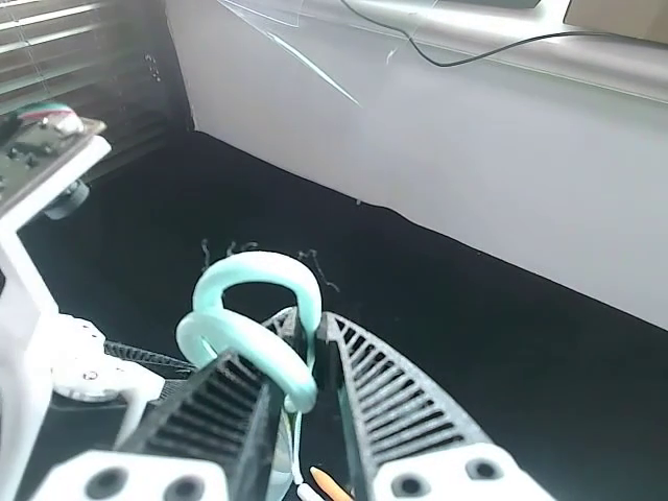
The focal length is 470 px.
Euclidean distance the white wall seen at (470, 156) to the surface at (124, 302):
0.427m
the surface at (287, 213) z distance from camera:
0.676m
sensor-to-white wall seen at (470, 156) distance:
0.506m
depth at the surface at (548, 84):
0.405m
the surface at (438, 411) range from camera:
0.093m
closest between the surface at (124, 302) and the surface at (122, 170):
the surface at (124, 302)
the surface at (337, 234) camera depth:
0.646m
